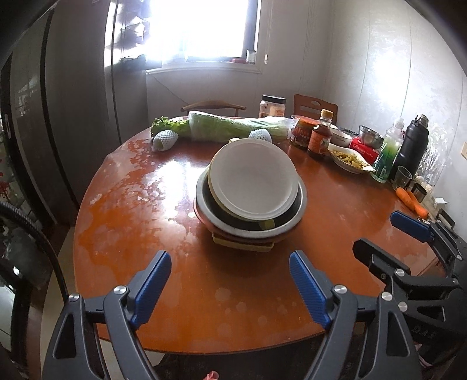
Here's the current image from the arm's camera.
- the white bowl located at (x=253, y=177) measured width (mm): 109
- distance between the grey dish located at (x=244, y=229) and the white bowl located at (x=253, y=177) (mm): 71
